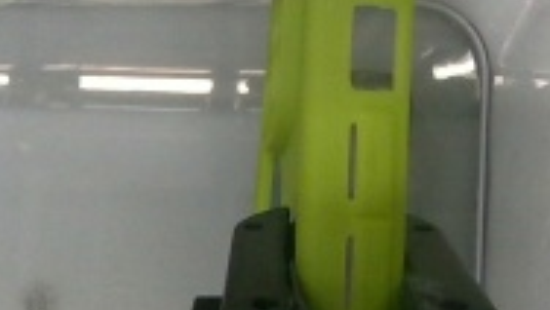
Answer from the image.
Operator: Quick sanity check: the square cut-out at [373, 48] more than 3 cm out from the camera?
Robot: yep
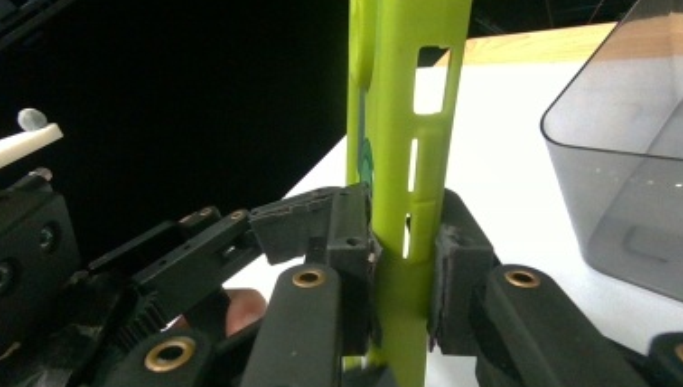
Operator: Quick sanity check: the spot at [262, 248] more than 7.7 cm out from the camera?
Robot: yep
